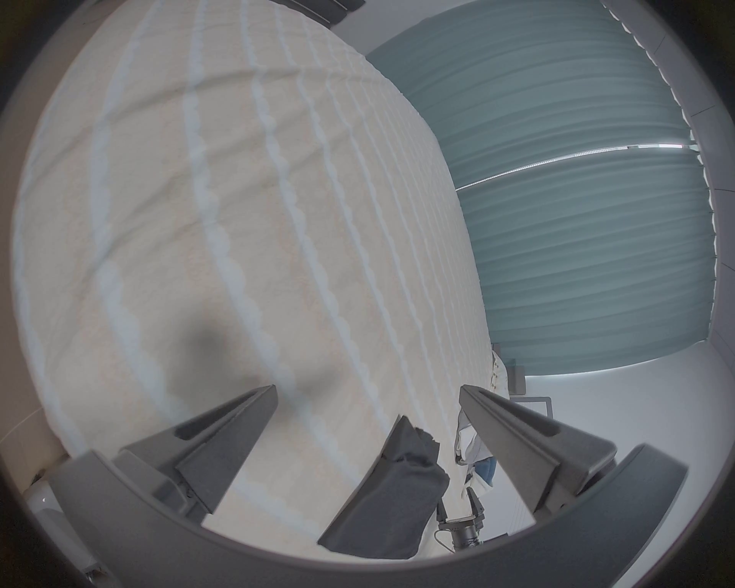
(1) For my depth test, please say which of the point at (391, 178) and the point at (416, 158) is the farther object.
Solution: The point at (416, 158)
(2) How much farther from the camera is the point at (518, 140) than the point at (298, 160)?
Solution: 75.7 centimeters
(3) The point at (357, 430) nearer to the lens than the point at (502, 247)? Yes or no?
Solution: Yes
